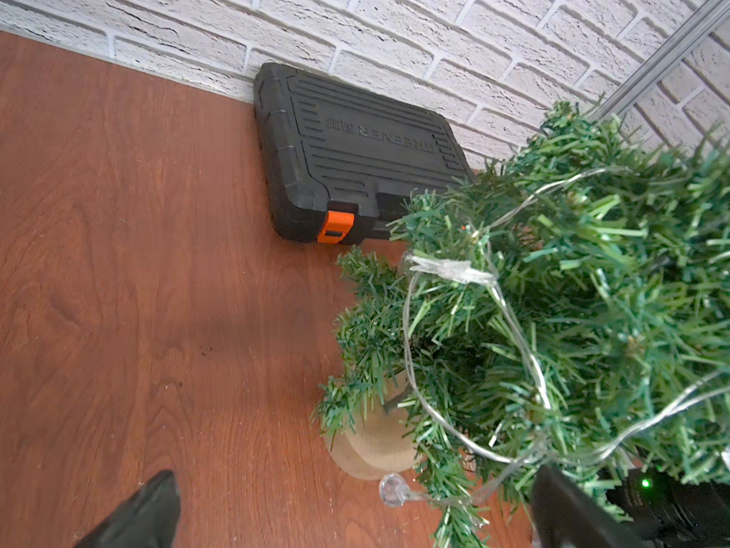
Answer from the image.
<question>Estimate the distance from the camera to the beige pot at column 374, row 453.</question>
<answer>Relative to the camera, the beige pot at column 374, row 453 sits at a depth of 0.324 metres.</answer>
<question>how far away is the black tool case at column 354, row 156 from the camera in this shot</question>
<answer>Seen from the camera, the black tool case at column 354, row 156 lies at a depth of 0.495 metres.</answer>
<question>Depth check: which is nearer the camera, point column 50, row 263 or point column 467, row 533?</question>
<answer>Of the two, point column 50, row 263 and point column 467, row 533, the one nearest the camera is point column 467, row 533.</answer>
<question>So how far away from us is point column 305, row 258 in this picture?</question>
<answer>Looking through the camera, point column 305, row 258 is about 0.463 metres away.</answer>
